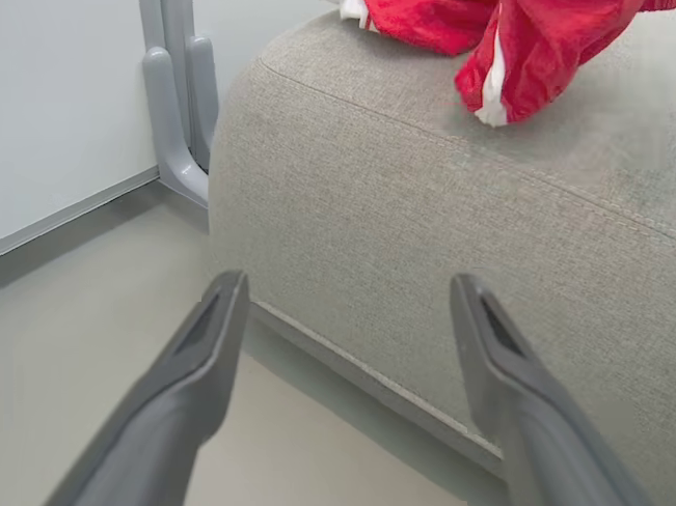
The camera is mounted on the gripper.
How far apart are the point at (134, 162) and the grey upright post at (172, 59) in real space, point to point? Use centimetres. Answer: 13.7
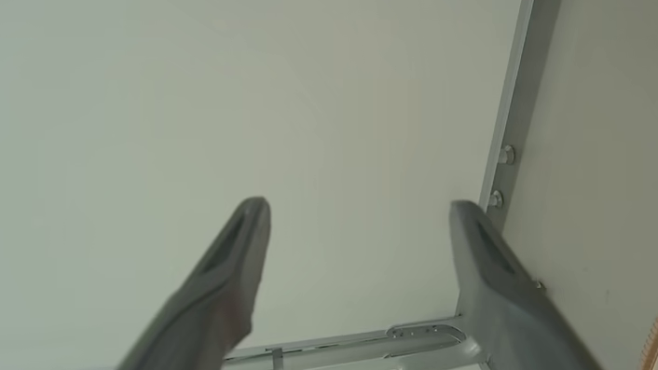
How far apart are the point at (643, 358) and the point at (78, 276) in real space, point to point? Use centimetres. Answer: 74.5
